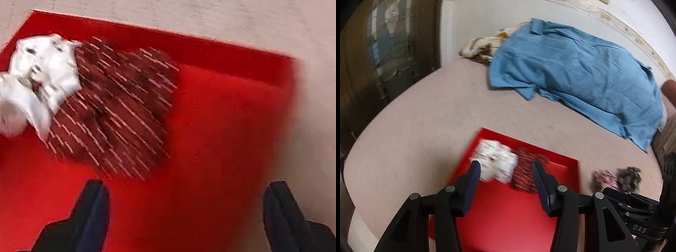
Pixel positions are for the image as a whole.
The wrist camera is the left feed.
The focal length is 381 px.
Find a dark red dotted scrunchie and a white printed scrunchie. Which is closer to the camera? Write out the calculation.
Dark red dotted scrunchie: pixel (117, 115), depth: about 21.9 cm
White printed scrunchie: pixel (34, 84), depth: about 25.7 cm
Depths: 21.9 < 25.7
Answer: dark red dotted scrunchie
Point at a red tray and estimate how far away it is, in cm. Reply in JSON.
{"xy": [6, 220], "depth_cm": 23.7}
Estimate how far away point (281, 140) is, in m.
0.21
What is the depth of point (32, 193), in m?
0.24
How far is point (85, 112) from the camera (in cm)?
23.1
